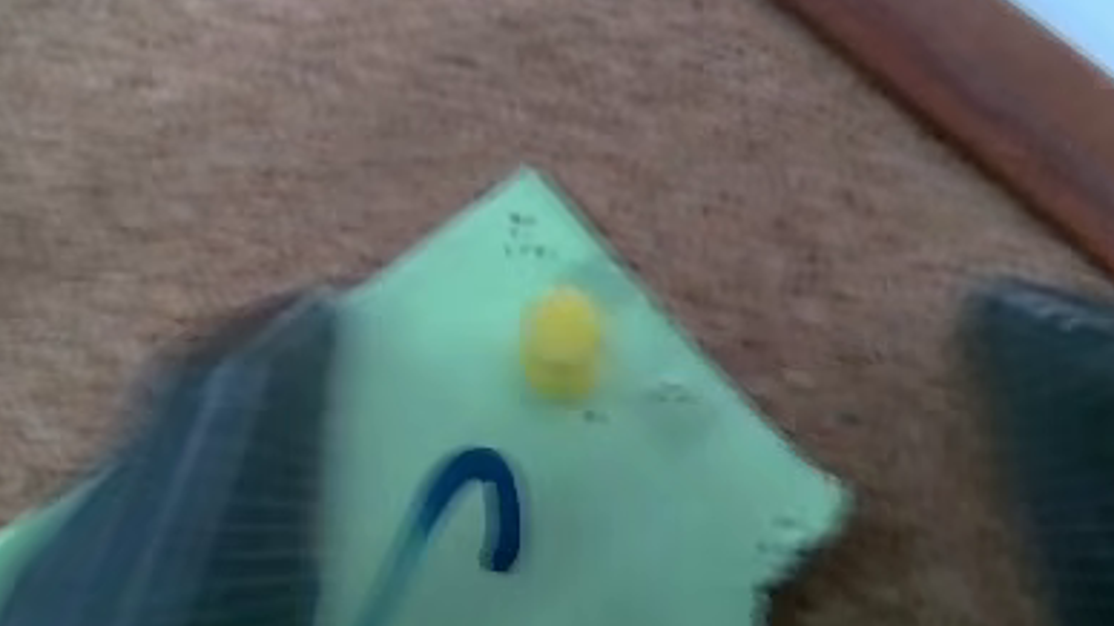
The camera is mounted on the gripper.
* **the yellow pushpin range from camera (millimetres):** 110
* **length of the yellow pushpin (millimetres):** 12
